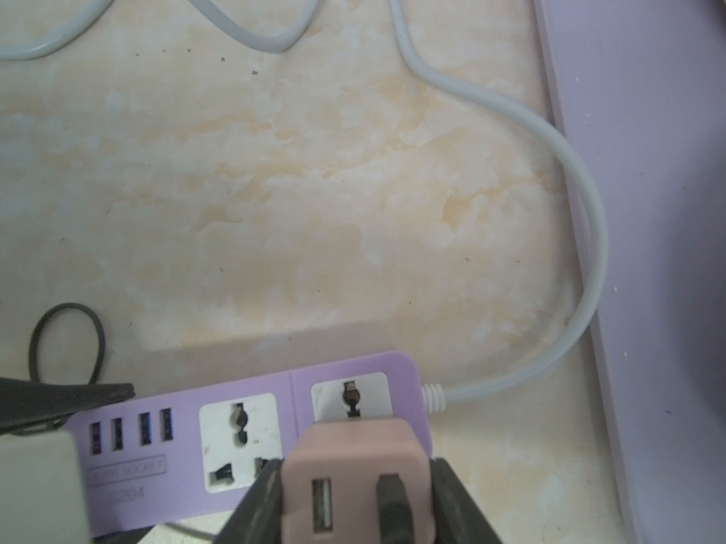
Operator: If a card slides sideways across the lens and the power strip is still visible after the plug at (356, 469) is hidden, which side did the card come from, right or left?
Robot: right
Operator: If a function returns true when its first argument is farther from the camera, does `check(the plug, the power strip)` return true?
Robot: no
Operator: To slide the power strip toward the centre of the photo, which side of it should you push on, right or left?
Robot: left
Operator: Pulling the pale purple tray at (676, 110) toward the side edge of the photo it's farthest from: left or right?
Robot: left
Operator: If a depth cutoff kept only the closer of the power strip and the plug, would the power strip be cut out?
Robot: yes
